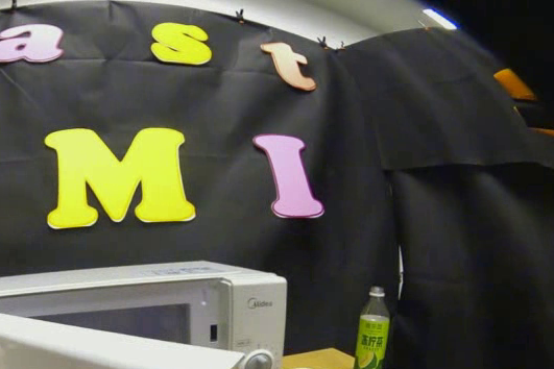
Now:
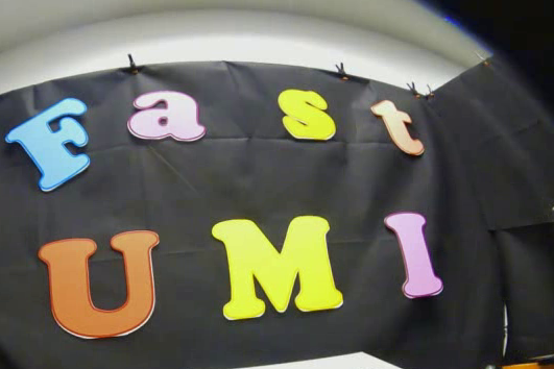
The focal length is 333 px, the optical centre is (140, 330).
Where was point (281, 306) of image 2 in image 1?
[117, 216]
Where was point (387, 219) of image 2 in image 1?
[257, 138]
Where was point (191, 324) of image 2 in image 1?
[16, 237]
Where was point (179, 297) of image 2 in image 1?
[4, 208]
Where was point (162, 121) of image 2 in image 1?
[20, 47]
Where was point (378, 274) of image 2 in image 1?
[241, 191]
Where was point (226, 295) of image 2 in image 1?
[53, 202]
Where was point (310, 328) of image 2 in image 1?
[154, 242]
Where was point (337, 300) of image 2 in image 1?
[187, 213]
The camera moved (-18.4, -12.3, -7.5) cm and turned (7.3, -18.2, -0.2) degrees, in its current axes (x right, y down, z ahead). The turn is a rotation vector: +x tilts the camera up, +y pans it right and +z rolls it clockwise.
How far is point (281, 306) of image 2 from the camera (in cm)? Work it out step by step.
In image 1: (117, 216)
Lens distortion: too large to triangulate
Depth by eye ≈ 78.8 cm
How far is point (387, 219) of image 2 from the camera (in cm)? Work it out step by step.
In image 1: (257, 138)
Lens distortion: too large to triangulate
Depth by eye ≈ 71.0 cm
